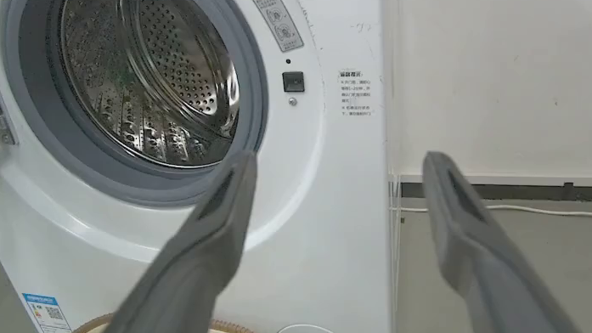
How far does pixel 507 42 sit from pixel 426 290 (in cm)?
52.4

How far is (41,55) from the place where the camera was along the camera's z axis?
1.792 ft

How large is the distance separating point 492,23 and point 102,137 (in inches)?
29.30

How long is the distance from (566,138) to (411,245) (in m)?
0.417

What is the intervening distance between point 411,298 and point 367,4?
1.948 ft

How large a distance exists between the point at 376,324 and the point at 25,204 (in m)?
0.510

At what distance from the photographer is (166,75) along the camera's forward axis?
0.868 meters

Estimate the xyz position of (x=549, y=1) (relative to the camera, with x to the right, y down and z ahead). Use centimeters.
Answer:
(49.5, -32.4, 75.7)

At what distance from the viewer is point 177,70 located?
0.861 m

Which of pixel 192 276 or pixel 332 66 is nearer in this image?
pixel 192 276

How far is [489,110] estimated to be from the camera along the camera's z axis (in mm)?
885

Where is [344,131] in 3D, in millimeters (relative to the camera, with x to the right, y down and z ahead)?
(50, -37, 426)

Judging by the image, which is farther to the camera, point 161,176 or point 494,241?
point 161,176

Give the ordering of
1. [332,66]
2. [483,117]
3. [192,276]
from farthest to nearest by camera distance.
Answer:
[483,117], [332,66], [192,276]

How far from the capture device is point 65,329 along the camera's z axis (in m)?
0.732

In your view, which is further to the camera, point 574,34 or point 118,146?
point 574,34

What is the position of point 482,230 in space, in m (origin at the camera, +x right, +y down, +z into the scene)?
(0.036, 0.013, 0.080)

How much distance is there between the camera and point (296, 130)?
46.2 cm

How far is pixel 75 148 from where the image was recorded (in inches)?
22.81

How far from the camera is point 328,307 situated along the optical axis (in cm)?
55.4

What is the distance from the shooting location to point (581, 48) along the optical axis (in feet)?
2.565

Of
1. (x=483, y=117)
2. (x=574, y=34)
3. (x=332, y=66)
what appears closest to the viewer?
(x=332, y=66)

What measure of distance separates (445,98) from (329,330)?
1.869 feet
